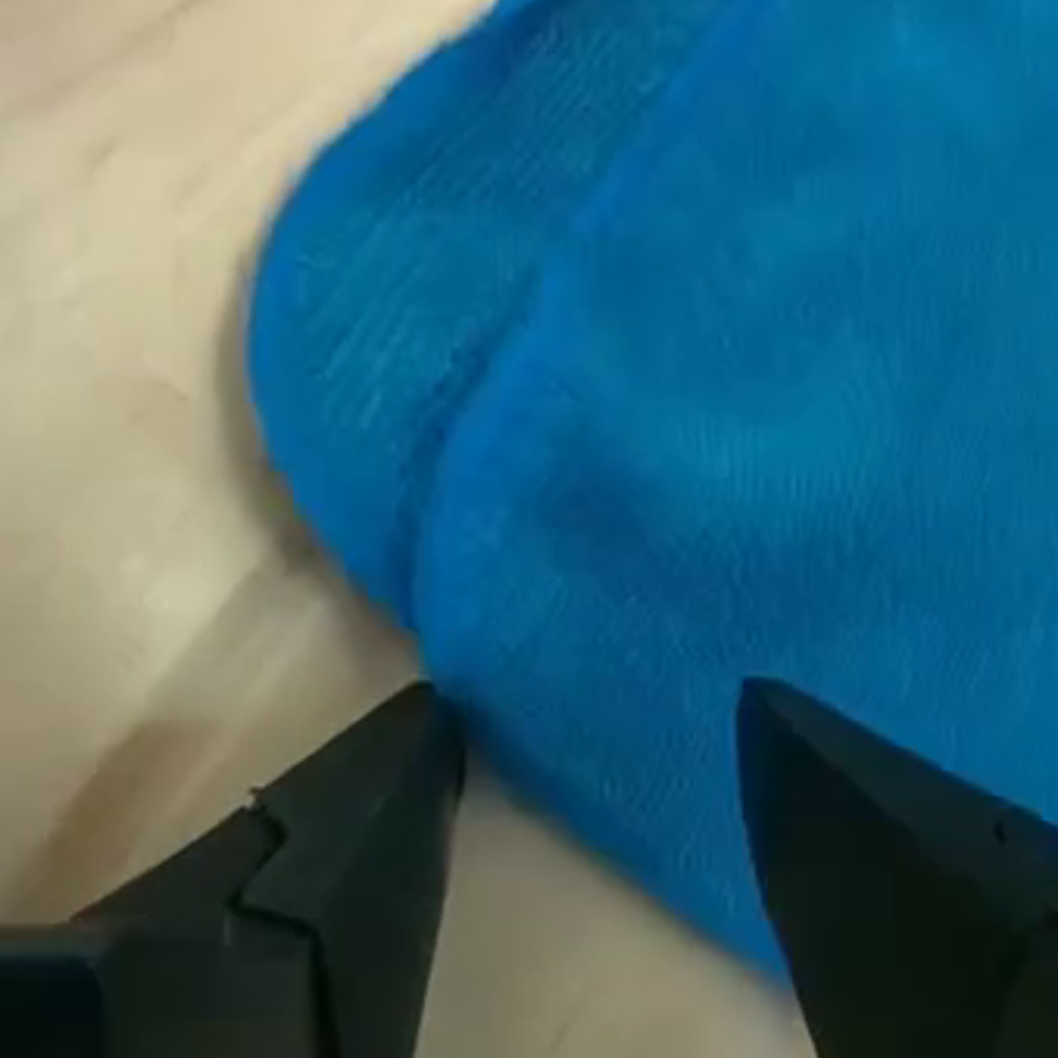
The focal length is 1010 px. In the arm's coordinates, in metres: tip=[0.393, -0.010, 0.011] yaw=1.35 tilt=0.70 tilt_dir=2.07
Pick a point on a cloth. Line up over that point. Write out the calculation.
Cloth: at (794, 279)
Where the gripper would land: (582, 717)
Offset right in the picture ≈ 0.030 m
Offset up in the picture ≈ 0.053 m
Picture right, in the arm's axes = (cos(yaw), sin(yaw)) = (cos(1.35), sin(1.35)) = (0.219, 0.976)
Picture up, in the arm's axes = (-sin(yaw), cos(yaw)) = (-0.976, 0.219)
Move = offset right · picture right + offset up · picture up = 0.030 · (0.219, 0.976) + 0.053 · (-0.976, 0.219) = (-0.045, 0.041) m
Goal = tip + move = (0.393, -0.010) + (-0.045, 0.041) = (0.348, 0.031) m
Distance to move = √((-0.045)² + 0.041²) = 0.061 m
Lined up already (within 0.02 m)? 0.061 ≥ 0.02, so no
